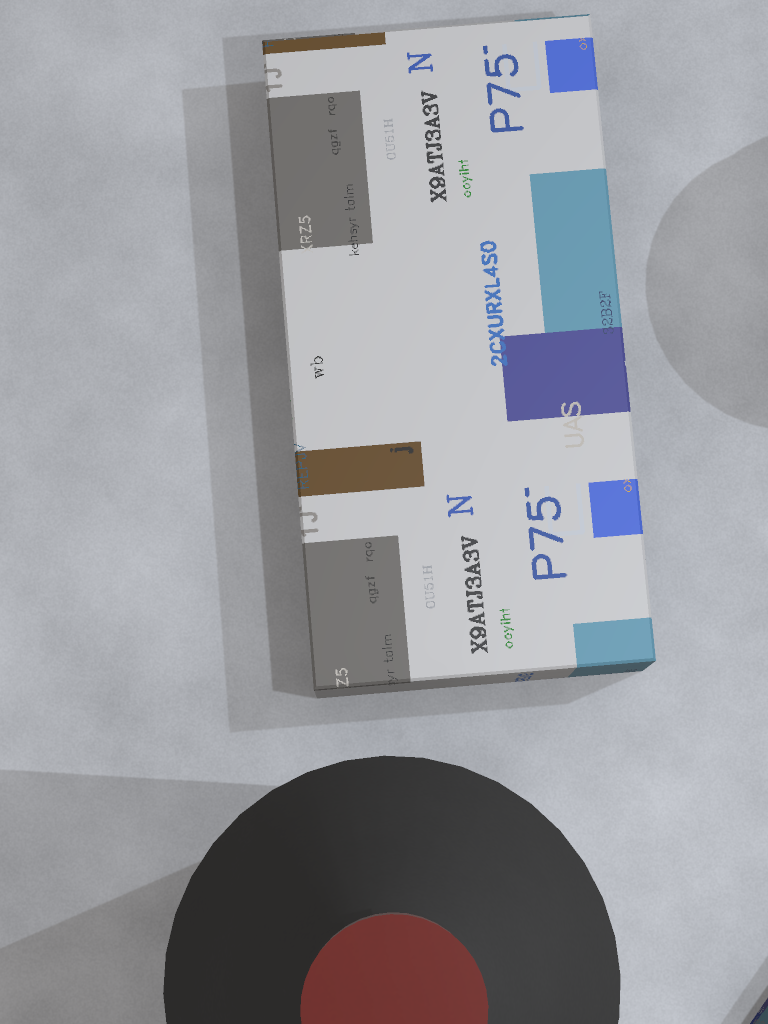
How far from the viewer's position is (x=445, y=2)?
2.386 ft

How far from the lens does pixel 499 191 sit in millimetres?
681

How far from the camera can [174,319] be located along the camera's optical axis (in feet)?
2.337

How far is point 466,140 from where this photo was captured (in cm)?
68.3

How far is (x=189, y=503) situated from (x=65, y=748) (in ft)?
0.265

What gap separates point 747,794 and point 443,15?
0.253m

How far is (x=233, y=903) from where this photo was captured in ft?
1.435

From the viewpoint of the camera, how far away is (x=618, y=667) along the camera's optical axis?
0.674 metres

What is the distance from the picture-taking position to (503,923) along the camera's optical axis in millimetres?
418

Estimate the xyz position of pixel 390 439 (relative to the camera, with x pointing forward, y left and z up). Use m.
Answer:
(0.670, -0.002, 0.021)

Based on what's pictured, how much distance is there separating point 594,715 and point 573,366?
0.104 meters

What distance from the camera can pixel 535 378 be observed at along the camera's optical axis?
26.48 inches

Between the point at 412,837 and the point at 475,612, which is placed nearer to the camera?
the point at 412,837

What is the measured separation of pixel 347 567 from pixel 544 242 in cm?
10.9

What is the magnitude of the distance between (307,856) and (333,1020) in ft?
0.186

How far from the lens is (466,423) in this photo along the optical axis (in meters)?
0.671

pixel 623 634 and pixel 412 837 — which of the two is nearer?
pixel 412 837

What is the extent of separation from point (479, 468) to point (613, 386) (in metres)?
0.045

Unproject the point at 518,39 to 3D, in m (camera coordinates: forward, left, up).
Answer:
(0.687, -0.039, 0.137)

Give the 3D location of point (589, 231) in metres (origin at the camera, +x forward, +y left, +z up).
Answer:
(0.679, -0.059, 0.080)

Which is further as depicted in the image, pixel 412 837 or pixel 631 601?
pixel 631 601
